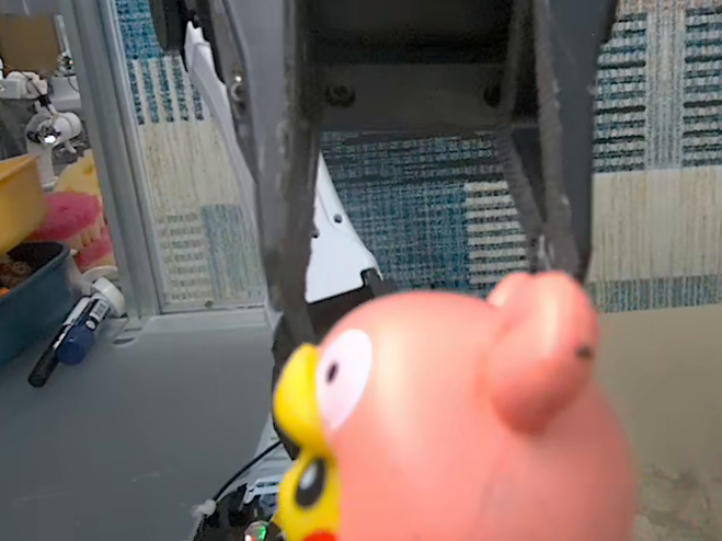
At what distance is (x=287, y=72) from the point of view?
0.12 m

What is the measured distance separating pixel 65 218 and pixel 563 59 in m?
0.83

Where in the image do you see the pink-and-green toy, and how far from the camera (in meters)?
(455, 504), 0.069 meters

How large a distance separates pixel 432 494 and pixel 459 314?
0.02m

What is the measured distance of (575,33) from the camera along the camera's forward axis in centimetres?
12.5

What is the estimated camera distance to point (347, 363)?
0.08 meters

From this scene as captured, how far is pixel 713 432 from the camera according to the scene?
20.53 inches

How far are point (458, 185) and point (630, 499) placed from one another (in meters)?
0.67

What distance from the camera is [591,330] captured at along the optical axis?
68 mm

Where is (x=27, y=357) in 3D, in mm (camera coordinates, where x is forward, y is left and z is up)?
(742, 313, -72)

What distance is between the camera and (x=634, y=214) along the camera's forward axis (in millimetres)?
727

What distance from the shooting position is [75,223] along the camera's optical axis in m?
0.87

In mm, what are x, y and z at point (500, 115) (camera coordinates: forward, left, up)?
(179, -35, 37)

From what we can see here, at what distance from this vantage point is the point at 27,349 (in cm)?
74.4

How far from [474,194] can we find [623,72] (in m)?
0.18
